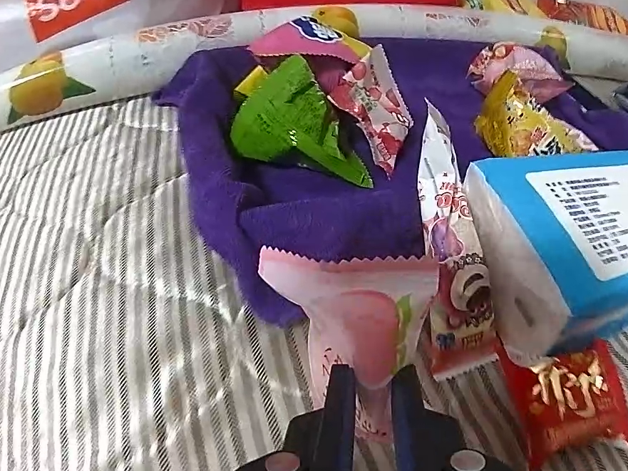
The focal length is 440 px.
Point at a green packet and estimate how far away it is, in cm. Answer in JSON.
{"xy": [289, 117], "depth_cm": 22.6}
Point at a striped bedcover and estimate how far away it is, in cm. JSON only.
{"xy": [75, 355], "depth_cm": 16.7}
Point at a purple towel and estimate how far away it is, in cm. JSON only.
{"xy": [244, 204], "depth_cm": 18.3}
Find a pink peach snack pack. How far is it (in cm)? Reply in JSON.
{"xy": [368, 310], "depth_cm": 11.1}
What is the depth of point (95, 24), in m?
0.259
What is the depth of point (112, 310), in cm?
18.7
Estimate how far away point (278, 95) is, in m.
0.225
